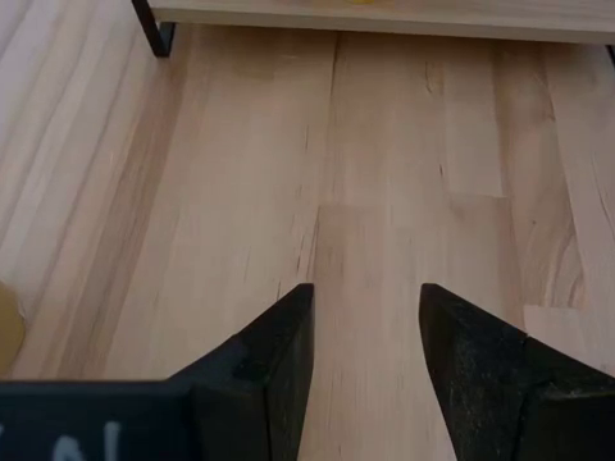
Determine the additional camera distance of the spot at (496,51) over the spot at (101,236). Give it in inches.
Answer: 3.0
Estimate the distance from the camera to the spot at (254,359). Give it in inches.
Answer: 2.6
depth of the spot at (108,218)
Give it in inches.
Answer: 11.1
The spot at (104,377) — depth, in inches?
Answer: 9.5
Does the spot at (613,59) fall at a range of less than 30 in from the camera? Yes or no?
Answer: Yes.
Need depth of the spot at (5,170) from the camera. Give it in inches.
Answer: 11.6
